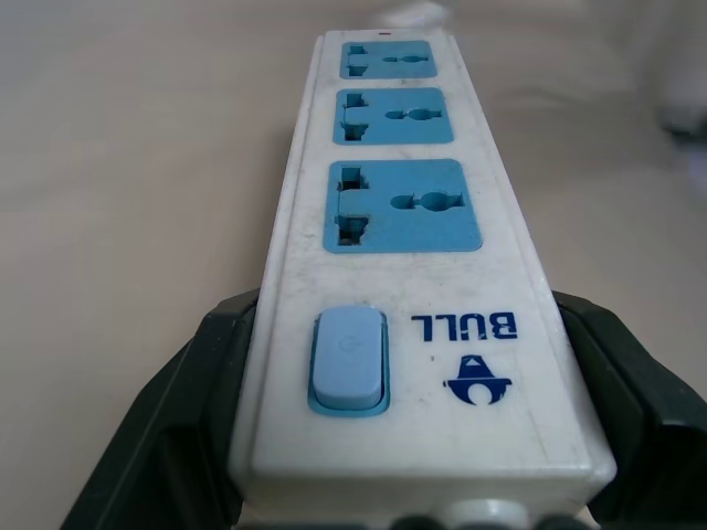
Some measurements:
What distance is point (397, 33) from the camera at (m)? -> 0.167 m.
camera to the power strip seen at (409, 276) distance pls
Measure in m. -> 0.082 m.
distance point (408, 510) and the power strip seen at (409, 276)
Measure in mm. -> 39 mm.
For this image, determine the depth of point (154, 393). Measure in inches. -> 2.5 in.
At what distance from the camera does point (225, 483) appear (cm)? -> 6.3 cm.
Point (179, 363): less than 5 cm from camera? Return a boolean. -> False
